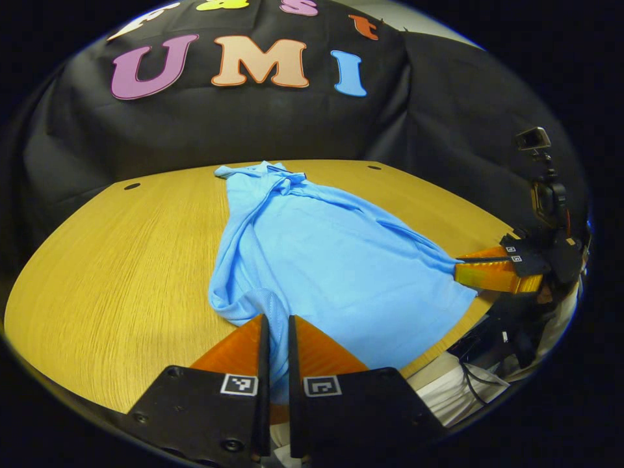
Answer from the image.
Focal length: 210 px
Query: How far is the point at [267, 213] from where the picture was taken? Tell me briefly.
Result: Close to 11.5 inches.
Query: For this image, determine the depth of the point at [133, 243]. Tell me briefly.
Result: Close to 7.7 inches.
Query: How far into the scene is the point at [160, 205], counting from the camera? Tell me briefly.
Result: 11.9 inches from the camera.
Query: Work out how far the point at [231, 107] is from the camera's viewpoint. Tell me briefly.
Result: About 20.0 inches from the camera.
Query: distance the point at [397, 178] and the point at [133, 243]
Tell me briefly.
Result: Best guess: 26.4 inches.
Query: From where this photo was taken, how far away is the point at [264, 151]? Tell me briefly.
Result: Its depth is about 25.3 inches.
